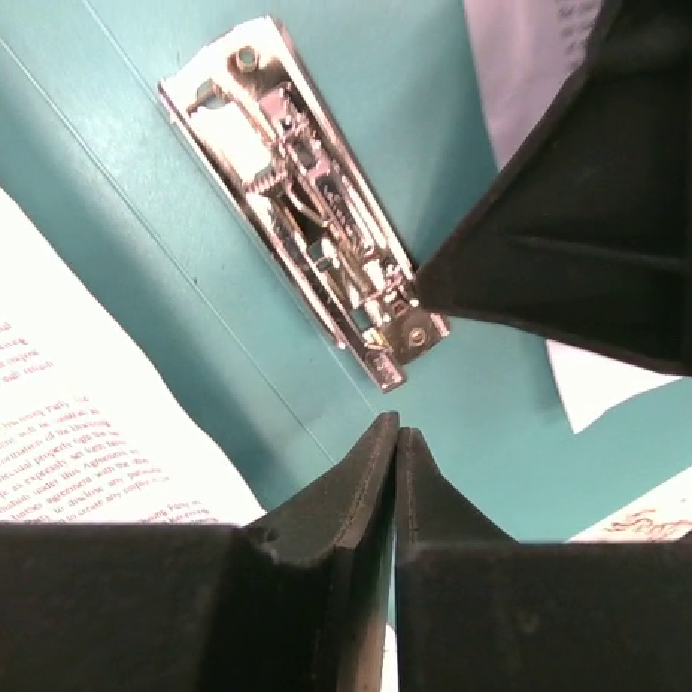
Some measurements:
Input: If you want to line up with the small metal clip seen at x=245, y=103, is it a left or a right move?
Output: left
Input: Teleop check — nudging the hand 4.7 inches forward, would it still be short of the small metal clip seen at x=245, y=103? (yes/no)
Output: no
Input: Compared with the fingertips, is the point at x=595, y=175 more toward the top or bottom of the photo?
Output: top
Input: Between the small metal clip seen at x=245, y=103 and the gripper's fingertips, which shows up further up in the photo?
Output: the small metal clip seen at x=245, y=103
